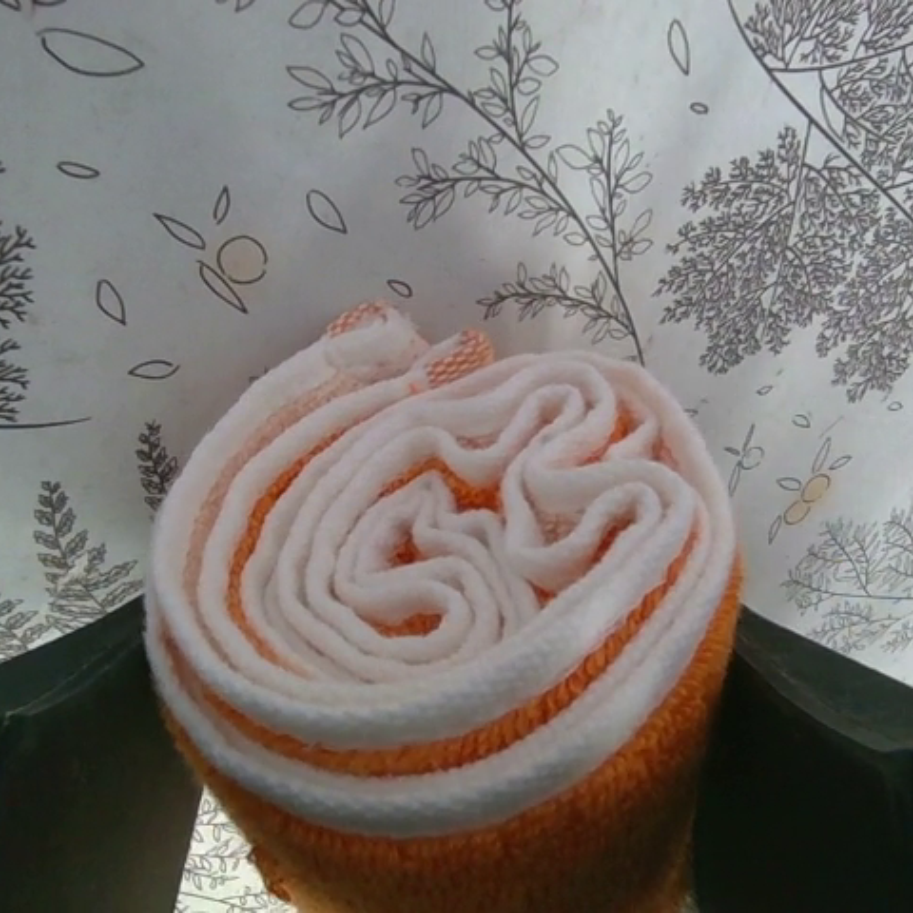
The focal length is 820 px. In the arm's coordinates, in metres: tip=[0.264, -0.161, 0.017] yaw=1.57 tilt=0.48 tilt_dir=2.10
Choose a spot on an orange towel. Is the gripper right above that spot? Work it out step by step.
Orange towel: at (444, 584)
Spot straight below the gripper: (404, 518)
Error right in the image ≈ -0.014 m (measured in the arm's xy plane; from this camera angle, the point appears right of the landing spot)
Error up in the image ≈ 0.035 m (measured in the arm's xy plane; from this camera angle, the point appears below the landing spot)
Image right, in the arm's axes = (cos(yaw), sin(yaw)) = (cos(1.57), sin(1.57)) = (0.001, 1.000)
Image up, in the arm's axes = (-sin(yaw), cos(yaw)) = (-1.000, 0.001)
Move = error right × image right + error up × image up = -0.014 × (0.001, 1.000) + 0.035 × (-1.000, 0.001) = (-0.035, -0.014) m
Target = tip + move = (0.264, -0.161) + (-0.035, -0.014) = (0.229, -0.175) m
Length of the move = √((-0.035)² + (-0.014)²) = 0.038 m
Lined up (within 0.02 m)? 0.038 ≥ 0.02, so no
